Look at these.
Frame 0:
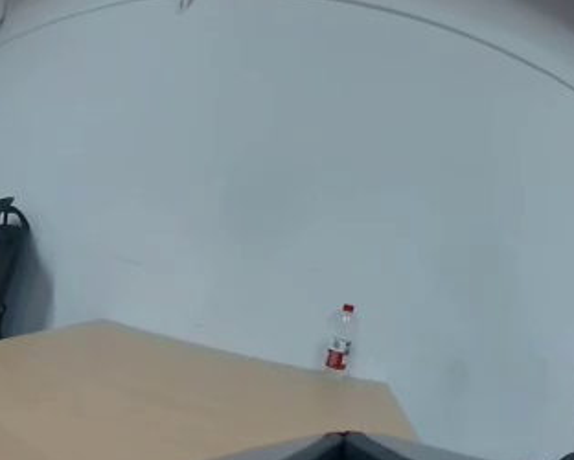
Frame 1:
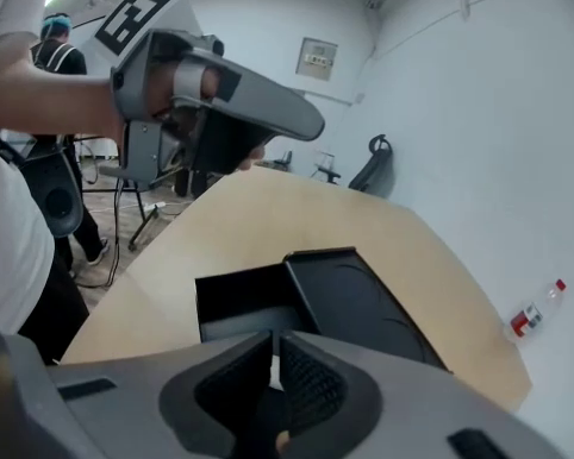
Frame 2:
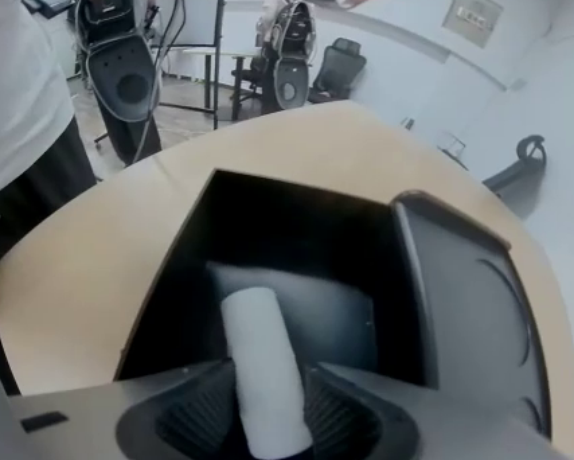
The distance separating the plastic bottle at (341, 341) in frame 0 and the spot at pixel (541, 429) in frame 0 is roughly 95.9cm.
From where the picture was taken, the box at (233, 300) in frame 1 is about 24.4cm away.
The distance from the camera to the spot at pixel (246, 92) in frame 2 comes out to 225.9cm.
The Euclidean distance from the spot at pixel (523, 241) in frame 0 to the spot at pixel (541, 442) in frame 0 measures 85.8cm.
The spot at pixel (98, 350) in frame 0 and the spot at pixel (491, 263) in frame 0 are 120.1cm apart.
